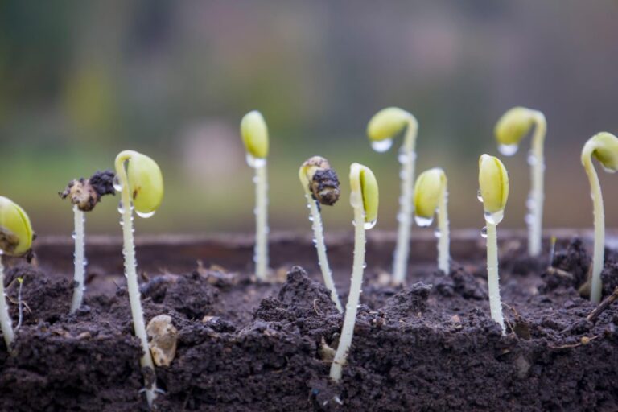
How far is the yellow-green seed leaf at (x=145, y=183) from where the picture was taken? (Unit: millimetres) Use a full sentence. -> Relative to the camera, the yellow-green seed leaf at (x=145, y=183) sits at a depth of 251 mm.
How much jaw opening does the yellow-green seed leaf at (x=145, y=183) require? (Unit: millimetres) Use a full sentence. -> Measured across, the yellow-green seed leaf at (x=145, y=183) comes to 8 mm.
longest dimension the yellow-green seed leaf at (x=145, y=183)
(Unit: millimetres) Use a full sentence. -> Measured end to end, the yellow-green seed leaf at (x=145, y=183) is approximately 15 mm.
